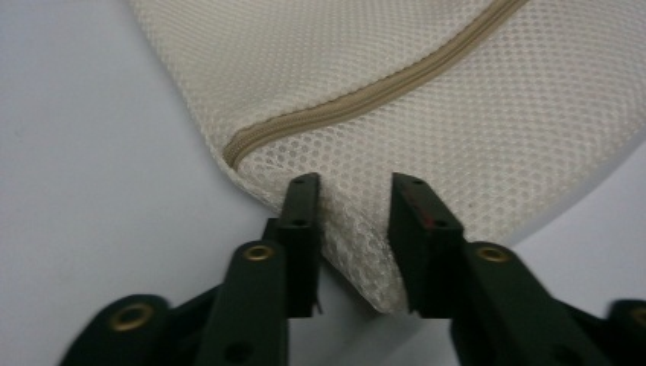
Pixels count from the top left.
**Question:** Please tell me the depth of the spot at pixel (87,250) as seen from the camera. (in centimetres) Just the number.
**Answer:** 11

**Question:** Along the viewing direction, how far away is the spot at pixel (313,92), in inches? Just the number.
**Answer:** 5

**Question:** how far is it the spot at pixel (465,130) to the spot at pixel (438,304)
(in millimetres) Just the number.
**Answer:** 75

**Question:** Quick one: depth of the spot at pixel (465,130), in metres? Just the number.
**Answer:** 0.13

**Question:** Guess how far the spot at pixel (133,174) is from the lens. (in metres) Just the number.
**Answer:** 0.12

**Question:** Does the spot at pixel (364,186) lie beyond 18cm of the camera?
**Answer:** no

